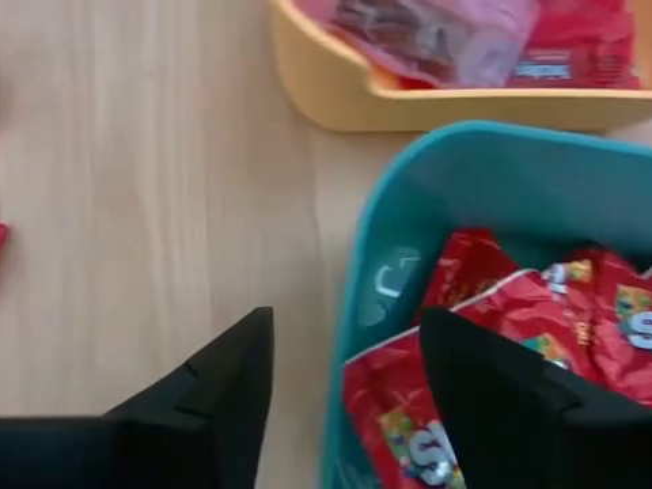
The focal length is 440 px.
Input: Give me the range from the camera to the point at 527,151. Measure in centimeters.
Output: 12.9 centimeters
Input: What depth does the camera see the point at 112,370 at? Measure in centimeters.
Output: 16.7 centimeters
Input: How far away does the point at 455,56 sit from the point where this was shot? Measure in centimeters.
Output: 20.0 centimeters
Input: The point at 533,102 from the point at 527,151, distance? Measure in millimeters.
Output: 46 millimeters
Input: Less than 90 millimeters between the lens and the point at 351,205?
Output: No
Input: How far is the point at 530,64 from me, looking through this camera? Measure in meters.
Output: 0.207 meters
